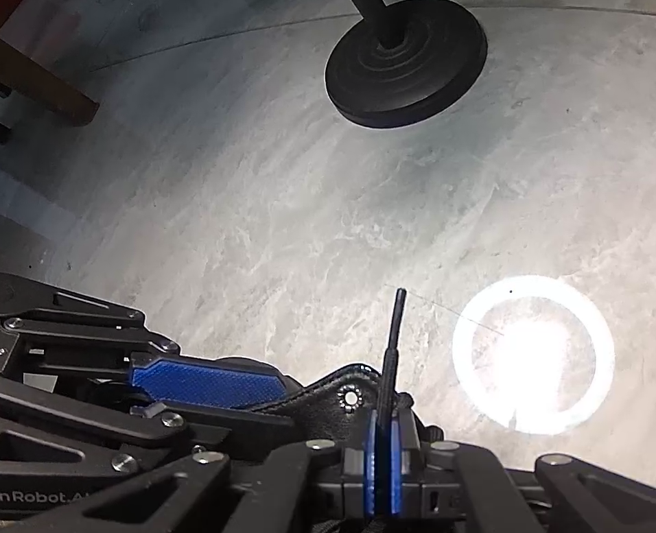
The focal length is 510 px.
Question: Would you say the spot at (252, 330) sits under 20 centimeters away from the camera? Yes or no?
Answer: no

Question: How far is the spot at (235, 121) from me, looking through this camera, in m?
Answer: 0.397 meters

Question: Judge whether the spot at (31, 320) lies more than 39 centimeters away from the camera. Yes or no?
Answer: no

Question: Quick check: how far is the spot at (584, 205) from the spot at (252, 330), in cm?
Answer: 20.0 centimeters

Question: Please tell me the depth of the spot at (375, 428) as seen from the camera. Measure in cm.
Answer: 12.5 centimeters

